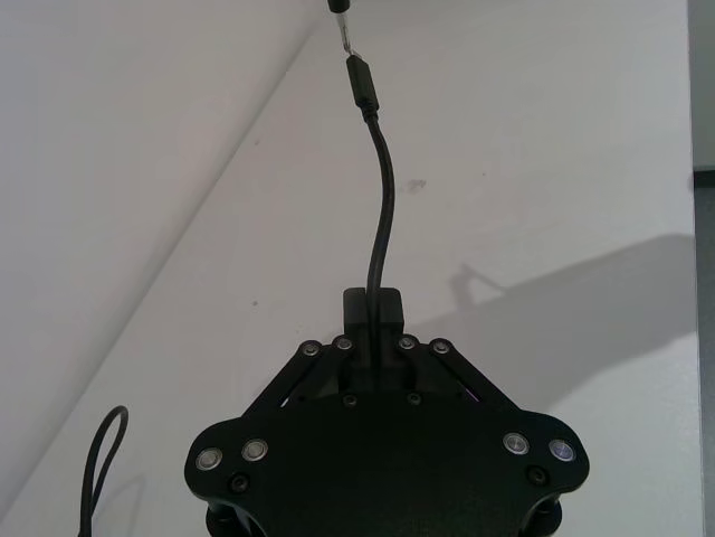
**Question:** Looking at this photo, what's the depth of point <216, 461>? (Unit: centimeters) Number only.
**Answer:** 9.8

**Question:** Please determine whether point <524, 84> is closer to the camera than point <599, 182>. Write 1 for yes and 0 for no.
**Answer:** 0

**Question:** From the camera, how far is point <594, 200>? (Unit: centimeters) Number only.
**Answer:** 31.4

**Question:** Determine the distance from point <216, 461> to point <648, 66>. (Unit: centimeters) Number only.
**Answer:** 43.8

**Question:** Depth check: which is nearer the camera, point <543, 257> or point <574, 368>?
**Answer:** point <574, 368>

**Question:** i need the depth for point <648, 66>
(Unit: centimeters) Number only.
**Answer:** 36.4

